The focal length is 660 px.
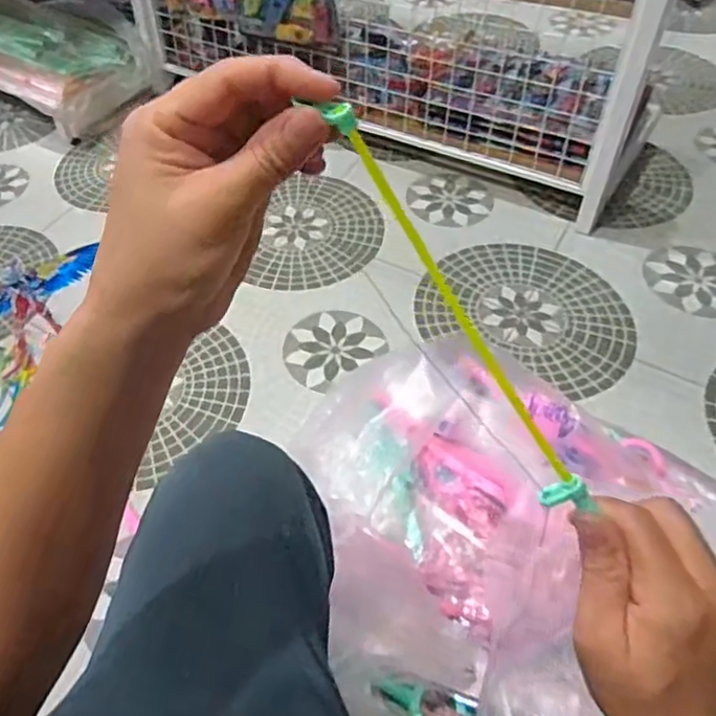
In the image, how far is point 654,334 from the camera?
1247mm

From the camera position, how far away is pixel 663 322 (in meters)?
1.262

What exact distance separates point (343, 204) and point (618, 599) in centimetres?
117.6

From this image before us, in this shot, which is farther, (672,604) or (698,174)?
(698,174)

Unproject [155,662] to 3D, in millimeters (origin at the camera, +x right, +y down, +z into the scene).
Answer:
(-138, 199, 469)

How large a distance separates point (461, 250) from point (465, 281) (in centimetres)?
8.3

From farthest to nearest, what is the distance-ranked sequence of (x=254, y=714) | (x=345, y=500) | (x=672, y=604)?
(x=345, y=500), (x=254, y=714), (x=672, y=604)

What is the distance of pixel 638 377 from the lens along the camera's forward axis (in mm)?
1195

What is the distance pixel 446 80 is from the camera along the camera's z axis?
1368 millimetres

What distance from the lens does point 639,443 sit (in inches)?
42.08

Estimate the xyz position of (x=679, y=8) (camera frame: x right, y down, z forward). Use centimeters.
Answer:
(95.9, -105.3, 198.0)

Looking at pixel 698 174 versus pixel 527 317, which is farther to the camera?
pixel 698 174

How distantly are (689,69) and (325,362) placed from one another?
4.151 feet

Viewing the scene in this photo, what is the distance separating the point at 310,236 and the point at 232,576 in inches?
38.56

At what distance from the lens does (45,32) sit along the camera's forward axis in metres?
1.568

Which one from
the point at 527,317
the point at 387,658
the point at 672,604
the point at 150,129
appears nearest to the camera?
the point at 150,129

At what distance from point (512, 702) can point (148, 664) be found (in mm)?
478

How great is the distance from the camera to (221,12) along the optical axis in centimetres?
142.5

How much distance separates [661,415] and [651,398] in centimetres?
3.2

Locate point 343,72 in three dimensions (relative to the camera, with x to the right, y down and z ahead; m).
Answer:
(-0.030, -0.639, 1.406)

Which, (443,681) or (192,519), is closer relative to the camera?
(192,519)

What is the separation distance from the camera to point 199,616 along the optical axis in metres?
0.481

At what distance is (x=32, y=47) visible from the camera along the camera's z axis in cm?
154.2
